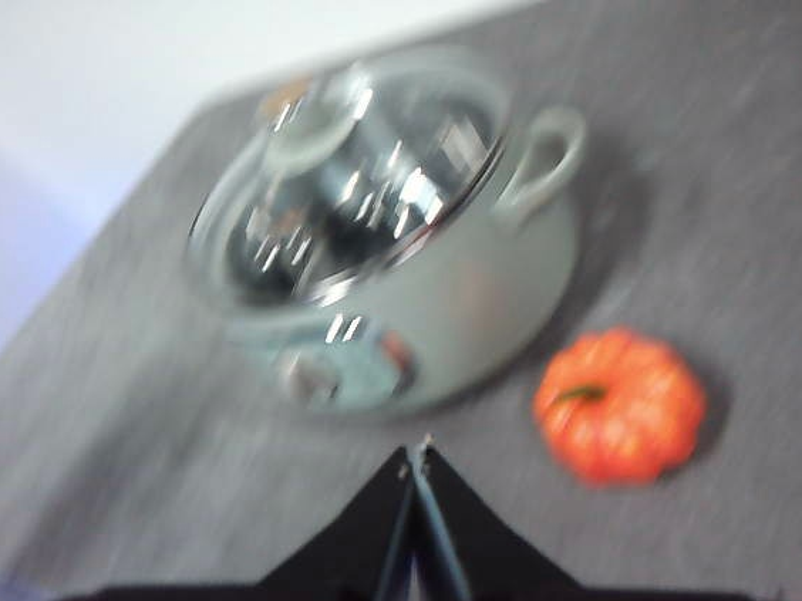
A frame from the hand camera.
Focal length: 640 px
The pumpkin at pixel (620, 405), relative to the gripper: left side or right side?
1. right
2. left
1
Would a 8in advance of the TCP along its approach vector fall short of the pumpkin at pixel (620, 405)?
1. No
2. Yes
1
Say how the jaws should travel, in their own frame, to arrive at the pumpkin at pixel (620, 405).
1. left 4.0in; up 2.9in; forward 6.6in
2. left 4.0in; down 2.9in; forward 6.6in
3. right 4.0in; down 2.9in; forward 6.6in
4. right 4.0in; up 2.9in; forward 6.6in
3
